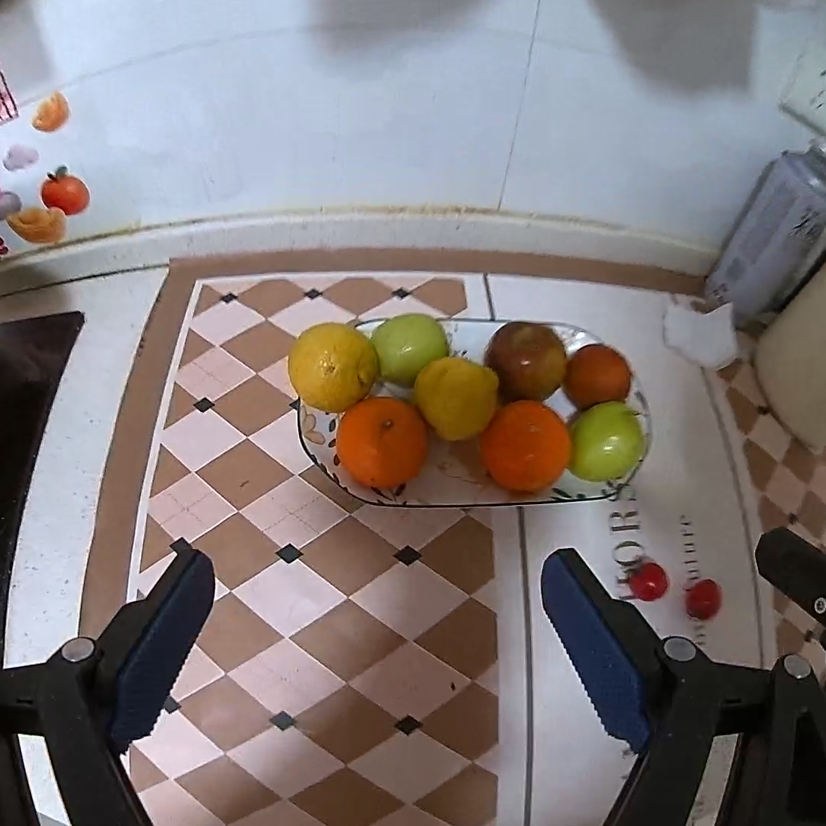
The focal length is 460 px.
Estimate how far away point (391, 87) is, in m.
0.301
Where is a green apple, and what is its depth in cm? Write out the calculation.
Location: (406, 344)
Edges: (380, 369), (436, 321)
Apparent size = sqrt((436 - 380)^2 + (369 - 321)^2) = 74 px
Actual size ≈ 5.6 cm
Distance = focal length * actual size / apparent size = 460 * 5.6 / 74 = 34.8 cm
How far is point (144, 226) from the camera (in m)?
0.419
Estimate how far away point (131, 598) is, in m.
0.295
